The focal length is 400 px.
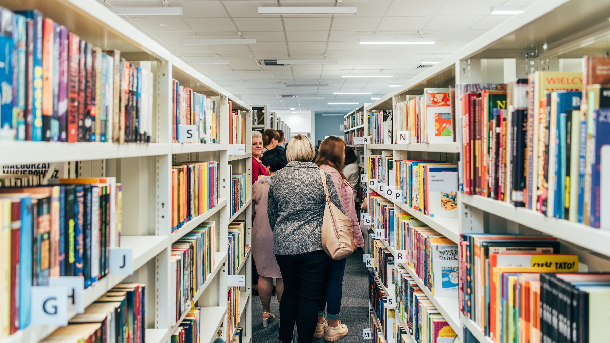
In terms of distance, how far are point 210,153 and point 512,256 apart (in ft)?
5.62

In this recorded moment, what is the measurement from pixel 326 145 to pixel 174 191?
6.65 feet

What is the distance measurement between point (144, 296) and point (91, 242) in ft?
1.19

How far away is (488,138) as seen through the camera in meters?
1.10

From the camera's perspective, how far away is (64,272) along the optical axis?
0.78 metres

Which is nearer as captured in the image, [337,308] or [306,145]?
[306,145]

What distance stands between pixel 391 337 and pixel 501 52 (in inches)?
71.7

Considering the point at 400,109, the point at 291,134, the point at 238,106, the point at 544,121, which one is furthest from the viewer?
the point at 291,134

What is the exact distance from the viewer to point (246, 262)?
3189 mm

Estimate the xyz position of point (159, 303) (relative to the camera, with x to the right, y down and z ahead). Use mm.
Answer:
(-477, 433, 1320)

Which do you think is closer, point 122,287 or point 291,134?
point 122,287

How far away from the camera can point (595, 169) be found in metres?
0.69

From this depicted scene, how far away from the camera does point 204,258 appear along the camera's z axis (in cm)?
184

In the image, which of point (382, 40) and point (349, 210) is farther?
point (382, 40)

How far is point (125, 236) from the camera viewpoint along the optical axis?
1.32m

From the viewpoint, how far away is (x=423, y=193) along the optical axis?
1.84 m

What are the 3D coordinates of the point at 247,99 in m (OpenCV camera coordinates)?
(-2.11, -2.64, 14.71)

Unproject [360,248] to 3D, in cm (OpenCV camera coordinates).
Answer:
(81, 113, 593)

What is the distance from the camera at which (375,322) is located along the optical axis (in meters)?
3.10

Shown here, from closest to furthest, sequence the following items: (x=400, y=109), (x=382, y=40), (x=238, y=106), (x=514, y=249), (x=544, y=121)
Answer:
1. (x=544, y=121)
2. (x=514, y=249)
3. (x=400, y=109)
4. (x=238, y=106)
5. (x=382, y=40)

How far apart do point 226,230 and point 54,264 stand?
156 cm

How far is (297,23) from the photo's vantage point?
6.10 meters

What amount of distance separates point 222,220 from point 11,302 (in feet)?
5.33
